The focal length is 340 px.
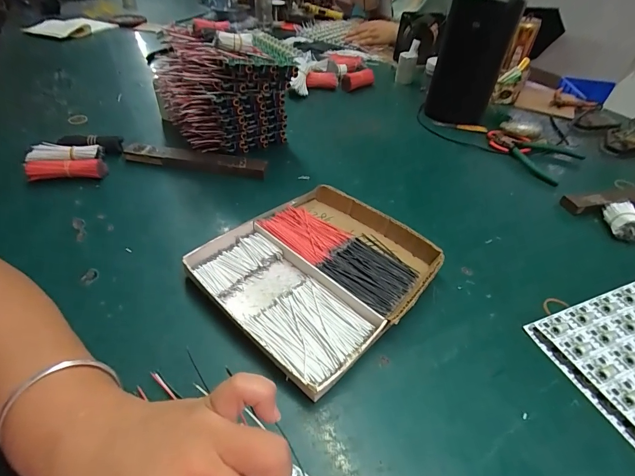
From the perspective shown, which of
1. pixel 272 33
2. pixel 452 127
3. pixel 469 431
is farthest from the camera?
pixel 272 33

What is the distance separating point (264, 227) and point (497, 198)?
34.1 cm

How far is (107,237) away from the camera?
1.253ft

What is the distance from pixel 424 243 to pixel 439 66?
412 mm

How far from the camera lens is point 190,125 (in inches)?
19.55

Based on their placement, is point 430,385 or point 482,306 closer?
point 430,385

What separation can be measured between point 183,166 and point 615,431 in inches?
21.47

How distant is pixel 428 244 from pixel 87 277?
0.352 meters

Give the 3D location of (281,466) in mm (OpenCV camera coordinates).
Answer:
(-18, 115, 170)

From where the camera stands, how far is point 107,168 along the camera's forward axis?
1.555ft

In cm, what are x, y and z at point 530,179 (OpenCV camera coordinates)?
(33.3, -9.2, 53.1)

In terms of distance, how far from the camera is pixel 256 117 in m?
0.509

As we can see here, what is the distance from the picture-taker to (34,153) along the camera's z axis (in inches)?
18.30

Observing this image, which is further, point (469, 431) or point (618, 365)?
point (618, 365)

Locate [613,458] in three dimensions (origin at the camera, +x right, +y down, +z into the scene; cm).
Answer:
(21.5, 16.1, 24.7)

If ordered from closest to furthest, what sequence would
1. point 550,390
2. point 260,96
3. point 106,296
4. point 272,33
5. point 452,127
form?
point 550,390
point 106,296
point 260,96
point 452,127
point 272,33

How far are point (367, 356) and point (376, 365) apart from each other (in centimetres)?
1.1

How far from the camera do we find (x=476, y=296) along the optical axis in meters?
0.349

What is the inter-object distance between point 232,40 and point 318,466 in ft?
1.545

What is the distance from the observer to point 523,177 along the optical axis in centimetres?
53.2

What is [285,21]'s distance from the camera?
1223 millimetres

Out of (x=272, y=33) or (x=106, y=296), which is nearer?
(x=106, y=296)

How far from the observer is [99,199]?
43.4 centimetres
